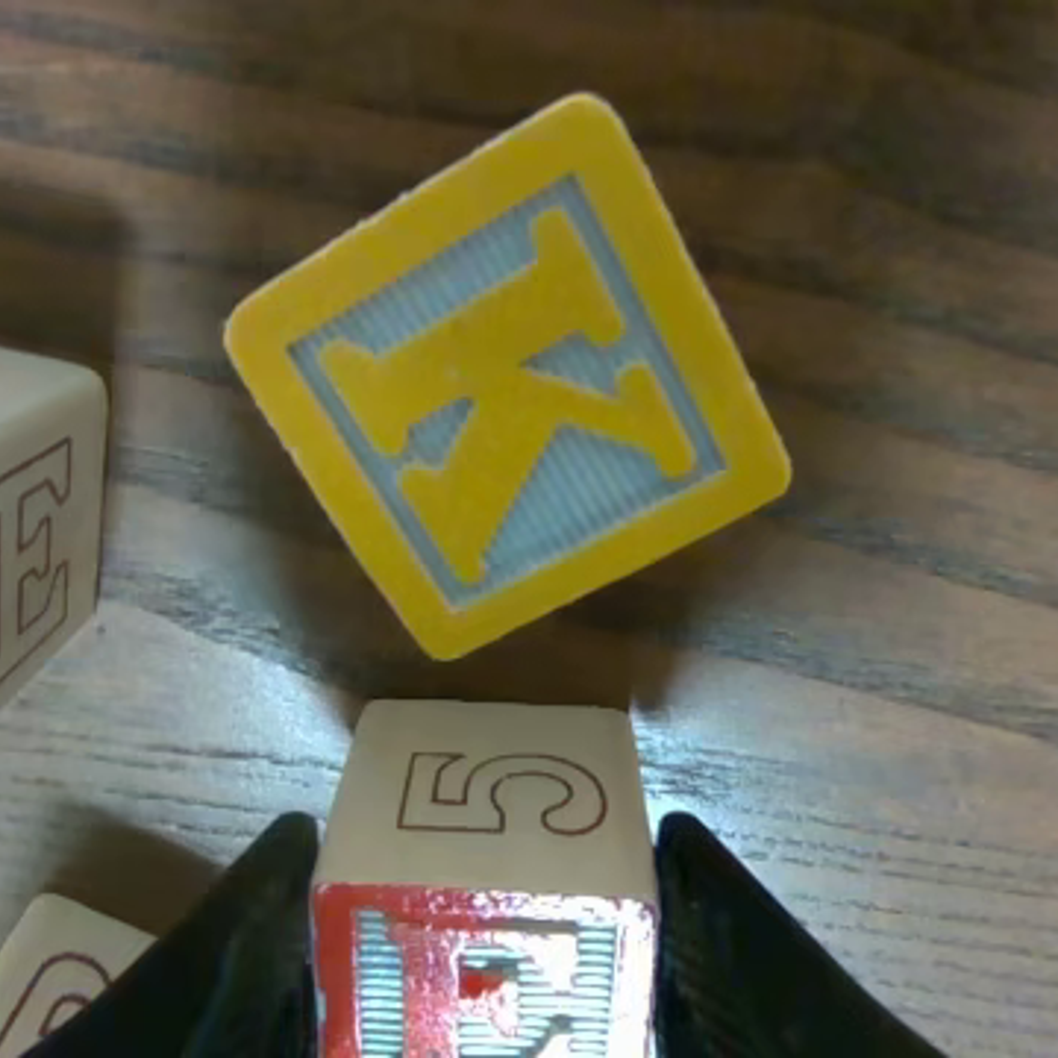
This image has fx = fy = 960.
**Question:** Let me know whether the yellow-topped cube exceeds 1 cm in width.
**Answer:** yes

